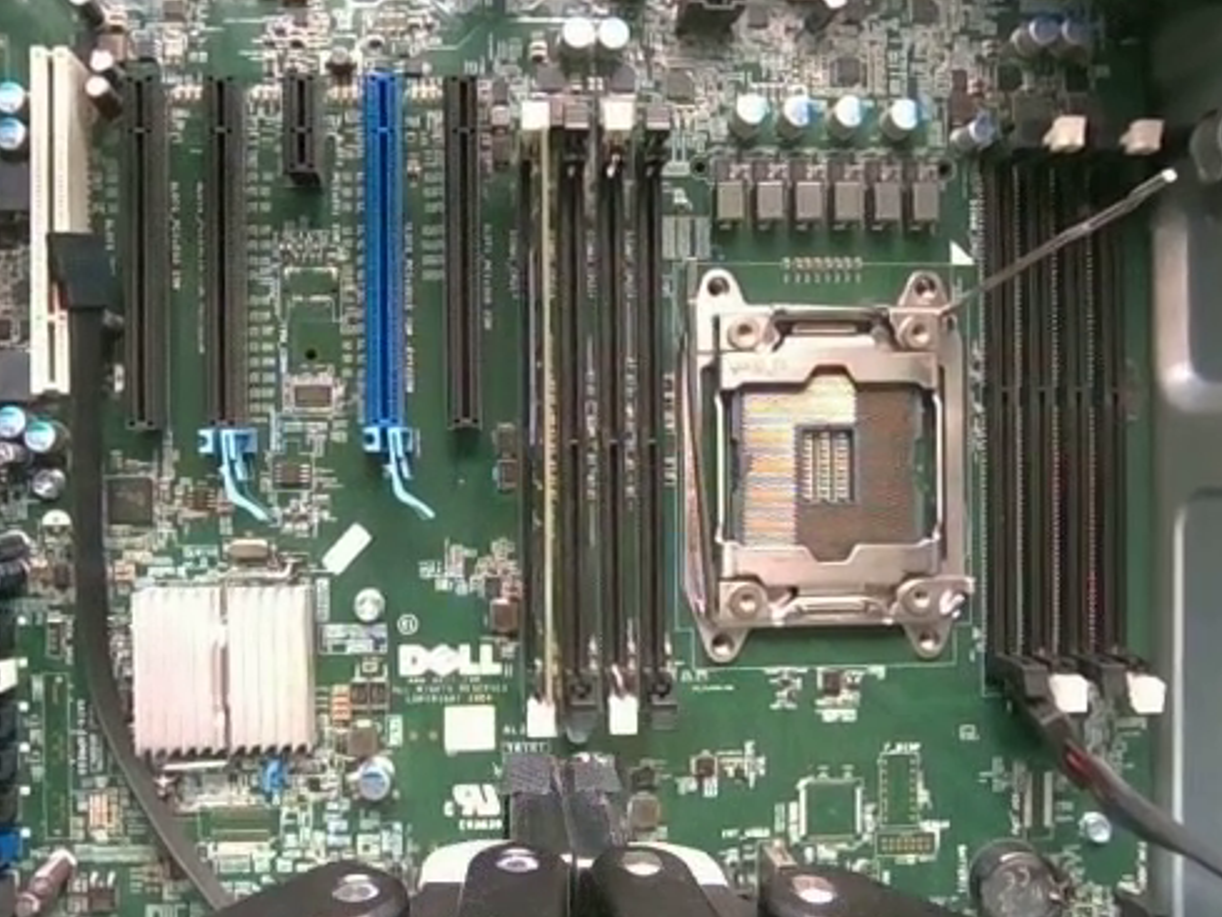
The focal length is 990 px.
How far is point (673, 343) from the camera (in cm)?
26.0
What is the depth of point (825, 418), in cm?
25.9
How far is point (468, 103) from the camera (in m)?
0.249
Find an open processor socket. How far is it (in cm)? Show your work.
Pixel: (818, 463)
Edge pixels: (820, 305), (829, 625)
Span in the image = sqrt((829 - 820)^2 + (625 - 305)^2) = 320 px
True span ≈ 8.4 cm
Depth = focal length * true span / span in the image = 990 * 8.4 / 320 = 26.0 cm
